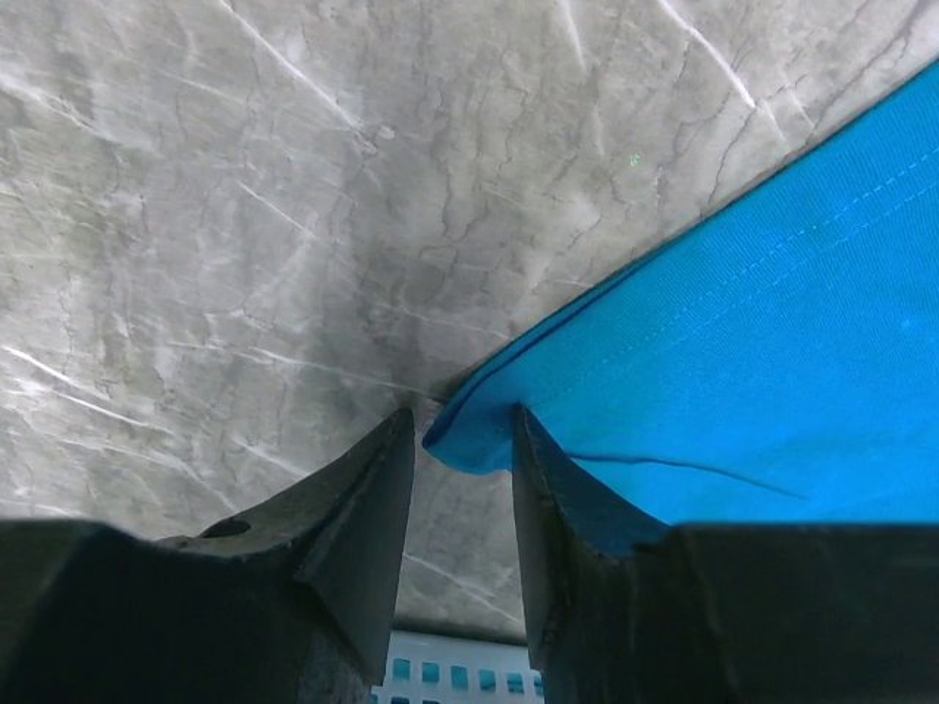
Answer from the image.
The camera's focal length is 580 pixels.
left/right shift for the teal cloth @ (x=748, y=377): Right 0.070 m
